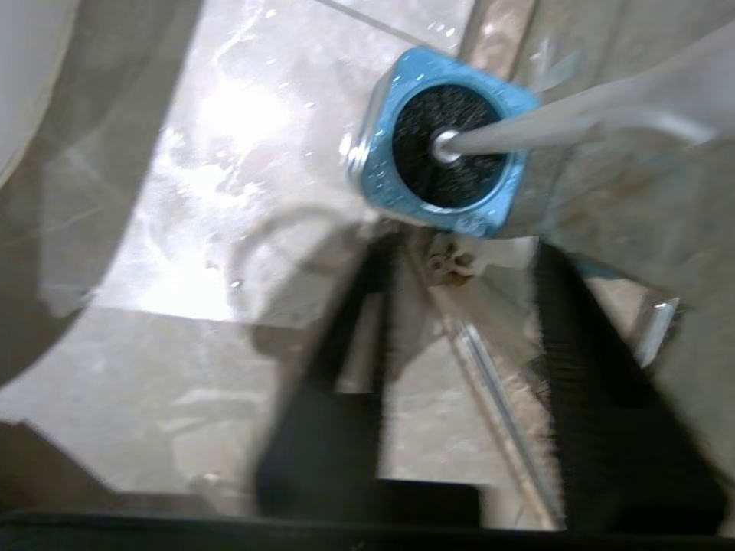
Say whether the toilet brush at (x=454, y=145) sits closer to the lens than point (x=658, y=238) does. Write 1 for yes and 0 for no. 1
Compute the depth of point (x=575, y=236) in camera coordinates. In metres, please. 0.501 m
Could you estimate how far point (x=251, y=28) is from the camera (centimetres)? 44.6 cm
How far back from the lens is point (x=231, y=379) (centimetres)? 51.4 cm
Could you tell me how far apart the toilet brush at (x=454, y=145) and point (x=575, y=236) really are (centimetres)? 25.1 cm
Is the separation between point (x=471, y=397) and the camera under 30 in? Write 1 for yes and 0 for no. 1
